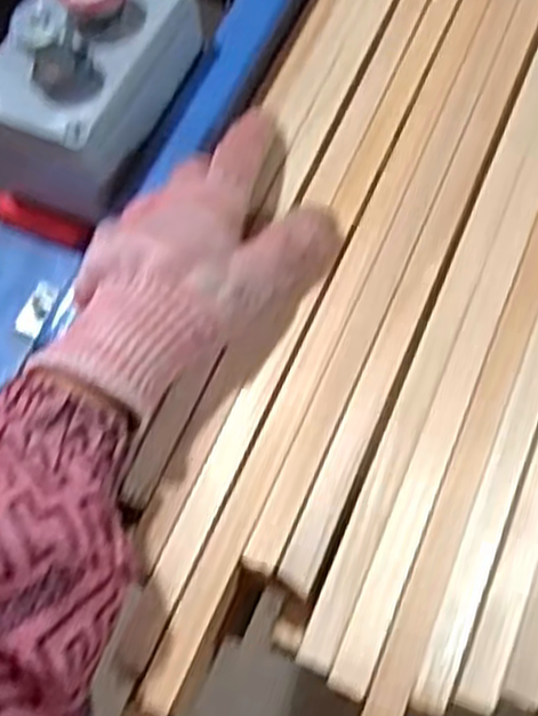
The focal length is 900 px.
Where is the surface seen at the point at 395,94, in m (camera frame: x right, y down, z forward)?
(0.068, -0.142, 0.475)

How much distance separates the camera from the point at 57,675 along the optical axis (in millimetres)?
321

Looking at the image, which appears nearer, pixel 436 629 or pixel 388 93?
pixel 436 629

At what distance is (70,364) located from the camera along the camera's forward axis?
0.368 meters

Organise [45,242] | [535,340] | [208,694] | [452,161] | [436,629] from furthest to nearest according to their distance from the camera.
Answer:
[208,694] → [45,242] → [452,161] → [535,340] → [436,629]

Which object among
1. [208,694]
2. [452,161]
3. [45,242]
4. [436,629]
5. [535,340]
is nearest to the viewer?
[436,629]

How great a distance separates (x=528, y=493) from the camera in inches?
15.01

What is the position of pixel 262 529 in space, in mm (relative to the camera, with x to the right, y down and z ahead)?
(-3, 71, 386)

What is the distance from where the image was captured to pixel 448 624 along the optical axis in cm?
36.5

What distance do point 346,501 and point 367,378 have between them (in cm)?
5.7

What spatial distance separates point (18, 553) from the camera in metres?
0.311

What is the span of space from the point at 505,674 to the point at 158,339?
0.619 ft

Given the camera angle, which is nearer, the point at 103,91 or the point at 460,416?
the point at 460,416

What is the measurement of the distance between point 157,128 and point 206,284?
0.497 ft

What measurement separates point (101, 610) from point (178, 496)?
0.218 ft

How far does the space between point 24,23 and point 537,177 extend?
0.266 metres

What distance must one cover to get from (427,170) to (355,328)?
97 mm

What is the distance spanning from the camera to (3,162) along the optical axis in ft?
1.628

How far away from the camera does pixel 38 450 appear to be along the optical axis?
13.67 inches

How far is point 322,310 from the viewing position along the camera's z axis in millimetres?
425

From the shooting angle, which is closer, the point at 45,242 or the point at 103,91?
the point at 103,91

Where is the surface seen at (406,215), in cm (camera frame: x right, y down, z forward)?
(6.8, -7.1, 44.2)

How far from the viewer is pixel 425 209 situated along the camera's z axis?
0.443 meters
